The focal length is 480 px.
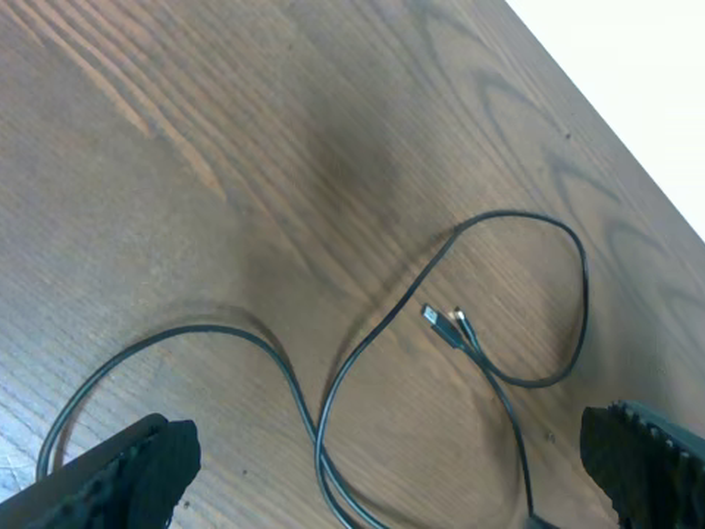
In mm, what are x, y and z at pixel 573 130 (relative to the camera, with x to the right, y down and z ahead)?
(230, -140, 479)

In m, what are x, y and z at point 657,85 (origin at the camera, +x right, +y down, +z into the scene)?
(0.303, -0.177, 0.449)

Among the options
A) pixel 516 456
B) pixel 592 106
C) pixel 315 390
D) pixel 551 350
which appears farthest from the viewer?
pixel 592 106

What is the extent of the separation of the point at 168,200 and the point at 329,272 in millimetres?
117

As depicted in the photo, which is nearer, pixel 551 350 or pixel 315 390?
pixel 315 390

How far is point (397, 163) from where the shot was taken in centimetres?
38.6

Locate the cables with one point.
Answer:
[335,385]

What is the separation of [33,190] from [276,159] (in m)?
0.146

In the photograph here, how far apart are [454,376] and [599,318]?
0.185 metres

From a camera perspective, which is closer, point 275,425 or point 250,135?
point 275,425

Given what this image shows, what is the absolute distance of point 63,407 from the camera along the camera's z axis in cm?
27.4

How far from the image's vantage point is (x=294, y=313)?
0.334 meters

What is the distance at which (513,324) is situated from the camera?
0.410 meters

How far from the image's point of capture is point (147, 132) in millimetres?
314

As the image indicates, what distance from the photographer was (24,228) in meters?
0.280

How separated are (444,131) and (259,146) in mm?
164

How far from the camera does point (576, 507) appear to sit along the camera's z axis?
409 mm

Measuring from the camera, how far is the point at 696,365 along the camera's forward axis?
50.8cm
